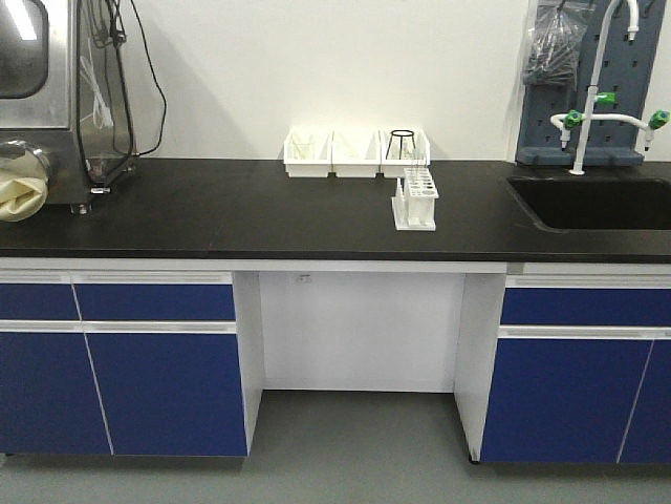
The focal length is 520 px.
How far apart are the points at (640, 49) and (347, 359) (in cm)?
137.3
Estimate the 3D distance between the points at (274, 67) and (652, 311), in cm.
134.7
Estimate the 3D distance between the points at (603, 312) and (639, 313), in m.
0.085
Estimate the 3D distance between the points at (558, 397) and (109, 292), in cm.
122.6
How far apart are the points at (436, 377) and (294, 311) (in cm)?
56.1
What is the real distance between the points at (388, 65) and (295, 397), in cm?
120.4
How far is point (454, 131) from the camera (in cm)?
180.7
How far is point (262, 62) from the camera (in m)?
1.745
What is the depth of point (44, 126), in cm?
128.7
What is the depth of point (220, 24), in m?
1.715
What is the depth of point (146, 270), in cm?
128.0
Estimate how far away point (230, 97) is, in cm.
179.4
